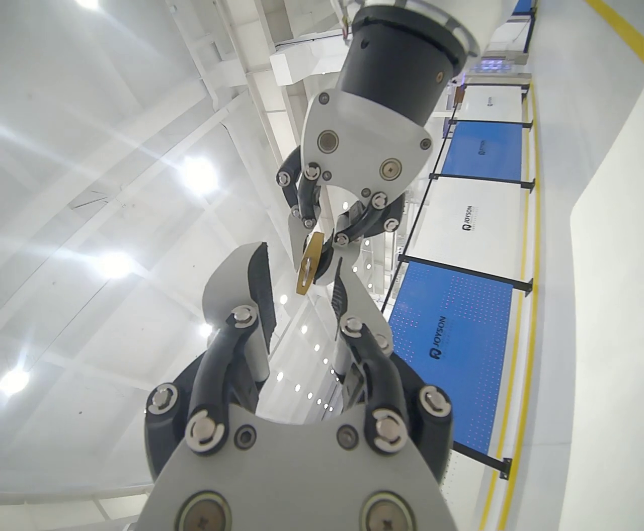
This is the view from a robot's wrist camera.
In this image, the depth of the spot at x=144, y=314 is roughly 7576 mm.
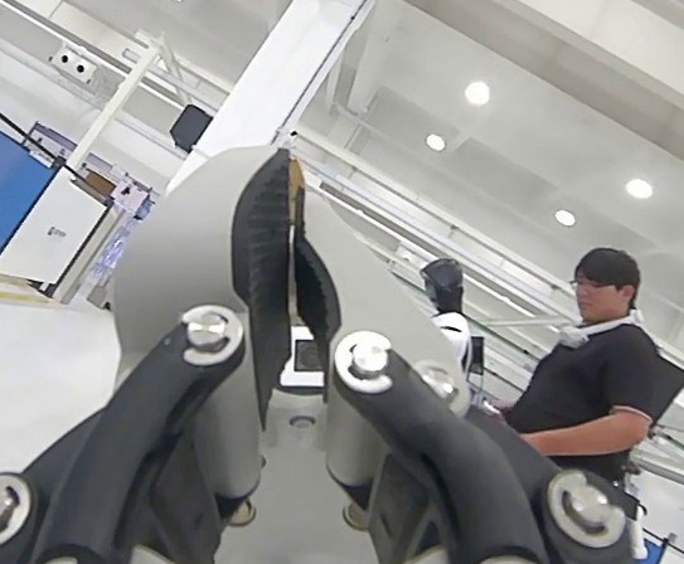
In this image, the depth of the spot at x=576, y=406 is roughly 1761 mm.
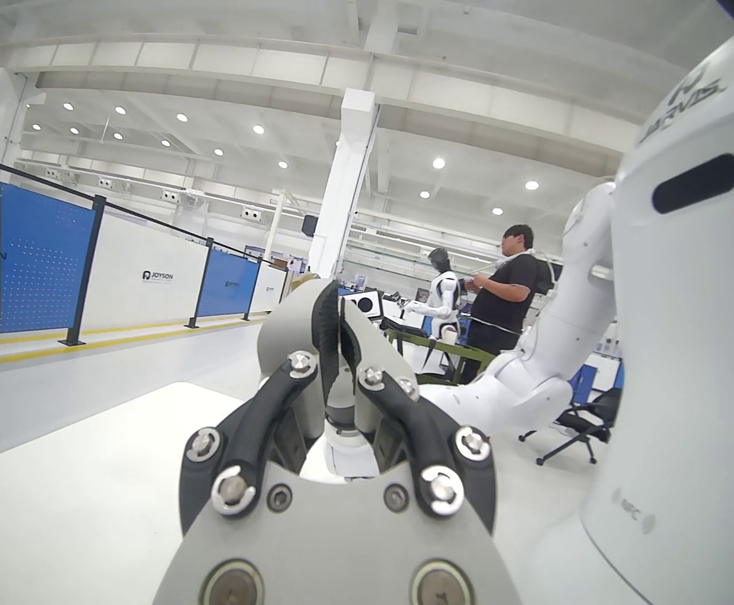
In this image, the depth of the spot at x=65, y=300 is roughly 2007 mm.
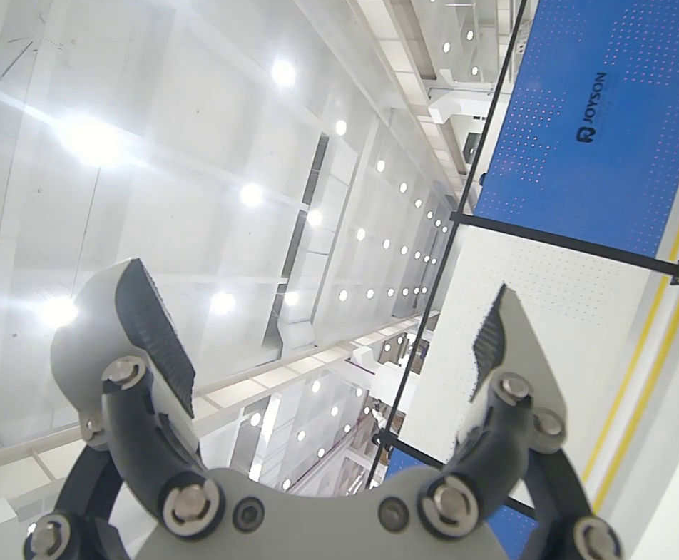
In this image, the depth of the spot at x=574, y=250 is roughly 1811 mm.
